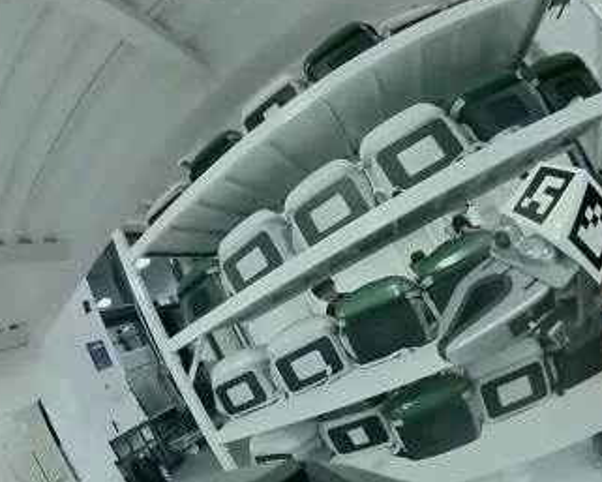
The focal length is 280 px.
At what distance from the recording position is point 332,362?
90.9cm

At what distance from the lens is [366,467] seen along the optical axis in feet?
2.64

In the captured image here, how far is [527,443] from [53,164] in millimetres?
2784

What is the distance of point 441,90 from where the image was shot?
113.3 cm

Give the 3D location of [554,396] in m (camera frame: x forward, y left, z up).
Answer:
(0.668, -0.881, -0.461)

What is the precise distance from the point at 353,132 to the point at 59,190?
80.59 inches

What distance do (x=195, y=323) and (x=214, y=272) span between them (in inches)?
9.01

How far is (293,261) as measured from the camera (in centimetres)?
82.8

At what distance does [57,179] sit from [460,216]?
608.8 centimetres

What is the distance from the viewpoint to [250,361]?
1015 mm

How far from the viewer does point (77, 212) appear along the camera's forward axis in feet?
6.78

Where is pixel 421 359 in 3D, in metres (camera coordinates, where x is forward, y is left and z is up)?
(0.716, -0.348, -0.321)

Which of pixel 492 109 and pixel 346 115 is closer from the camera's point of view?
pixel 492 109

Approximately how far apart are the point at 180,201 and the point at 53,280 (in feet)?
8.56

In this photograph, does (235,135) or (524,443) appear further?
(235,135)

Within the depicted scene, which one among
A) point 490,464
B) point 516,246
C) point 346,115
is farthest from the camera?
point 346,115

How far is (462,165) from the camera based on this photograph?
2.242 ft

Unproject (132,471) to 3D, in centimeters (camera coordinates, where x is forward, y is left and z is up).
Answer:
(216.5, 197.2, -246.9)

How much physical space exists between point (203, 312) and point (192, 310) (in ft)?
0.20

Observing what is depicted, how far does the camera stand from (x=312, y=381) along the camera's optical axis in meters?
0.91

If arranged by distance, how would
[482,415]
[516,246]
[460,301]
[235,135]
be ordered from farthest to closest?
[235,135] > [482,415] > [460,301] > [516,246]

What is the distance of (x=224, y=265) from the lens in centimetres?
104.2

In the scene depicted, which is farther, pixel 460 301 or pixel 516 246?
pixel 460 301
